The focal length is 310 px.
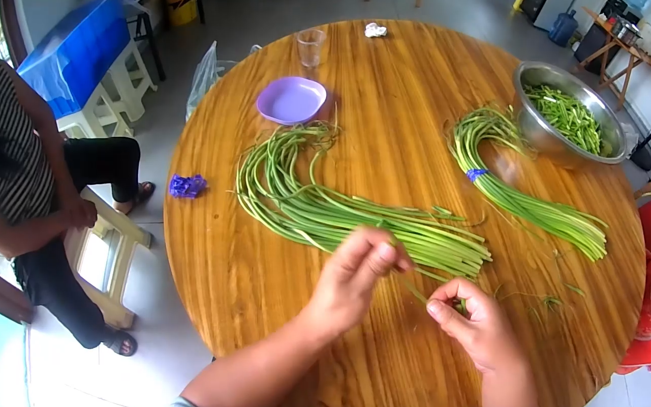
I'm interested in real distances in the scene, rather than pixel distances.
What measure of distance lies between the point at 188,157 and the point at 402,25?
0.731m

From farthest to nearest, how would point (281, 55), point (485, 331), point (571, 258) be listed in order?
point (281, 55) → point (571, 258) → point (485, 331)

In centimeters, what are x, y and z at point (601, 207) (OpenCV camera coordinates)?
(61.6, 0.4, 50.7)

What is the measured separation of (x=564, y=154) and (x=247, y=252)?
24.56 inches

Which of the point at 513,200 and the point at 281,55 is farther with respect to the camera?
the point at 281,55

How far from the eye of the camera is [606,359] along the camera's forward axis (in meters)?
0.327

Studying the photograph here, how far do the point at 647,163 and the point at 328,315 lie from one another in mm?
3981

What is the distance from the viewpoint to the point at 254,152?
1.811 feet

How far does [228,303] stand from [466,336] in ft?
1.047

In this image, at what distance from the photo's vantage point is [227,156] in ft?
1.842

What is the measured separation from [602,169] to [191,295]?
0.938 m

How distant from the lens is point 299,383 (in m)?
0.329

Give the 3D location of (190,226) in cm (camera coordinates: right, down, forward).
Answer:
(-22.8, 3.5, 48.7)

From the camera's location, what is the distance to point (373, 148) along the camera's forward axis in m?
0.567

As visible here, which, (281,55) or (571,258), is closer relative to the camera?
(571,258)

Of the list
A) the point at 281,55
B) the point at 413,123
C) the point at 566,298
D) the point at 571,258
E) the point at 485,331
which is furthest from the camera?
the point at 281,55

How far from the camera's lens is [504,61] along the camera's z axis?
0.791m

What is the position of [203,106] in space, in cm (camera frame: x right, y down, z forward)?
(-28.1, -20.7, 63.5)

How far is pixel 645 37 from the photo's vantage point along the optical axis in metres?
1.427

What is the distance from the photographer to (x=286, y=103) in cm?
62.4

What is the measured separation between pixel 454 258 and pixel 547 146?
1.138 feet

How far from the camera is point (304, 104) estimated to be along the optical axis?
2.023 ft
